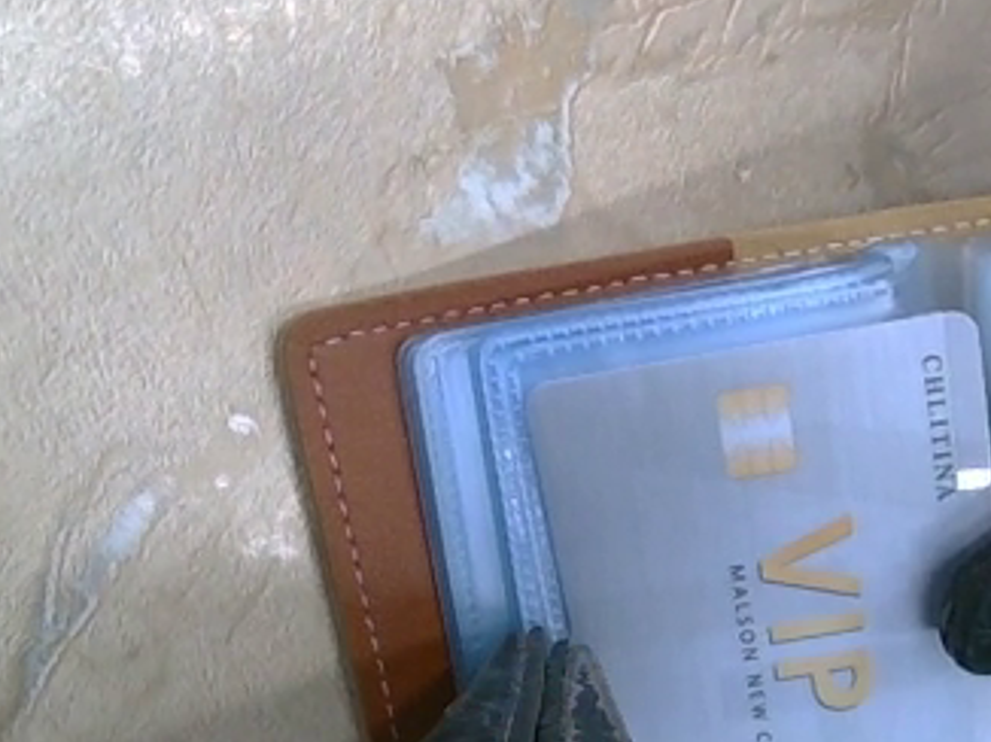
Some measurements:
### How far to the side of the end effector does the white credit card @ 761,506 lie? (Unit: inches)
1.0 inches to the right

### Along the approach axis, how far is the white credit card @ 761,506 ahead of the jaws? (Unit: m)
approx. 0.012 meters

